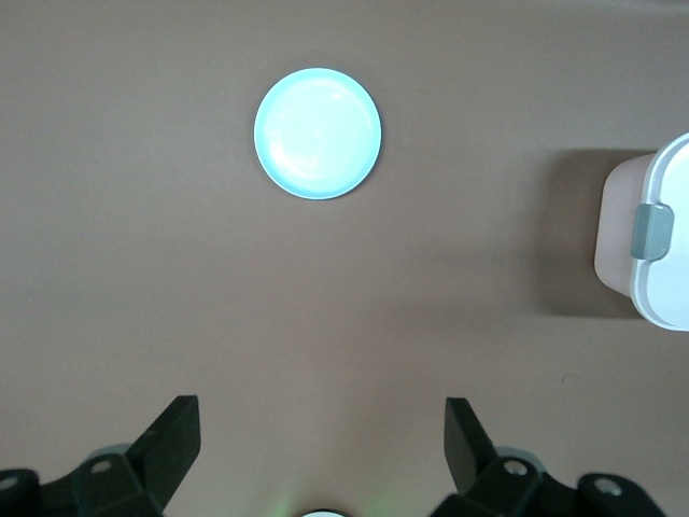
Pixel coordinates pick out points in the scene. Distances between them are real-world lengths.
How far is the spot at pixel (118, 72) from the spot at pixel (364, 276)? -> 47.9 centimeters
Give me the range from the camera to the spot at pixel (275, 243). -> 65.2 centimeters
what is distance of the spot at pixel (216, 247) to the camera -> 65.5 centimeters
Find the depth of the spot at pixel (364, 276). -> 65.6 centimeters
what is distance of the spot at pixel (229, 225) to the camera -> 64.9 centimeters
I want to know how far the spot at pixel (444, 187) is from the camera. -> 63.1 centimeters
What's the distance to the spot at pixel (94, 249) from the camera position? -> 66.1 centimeters
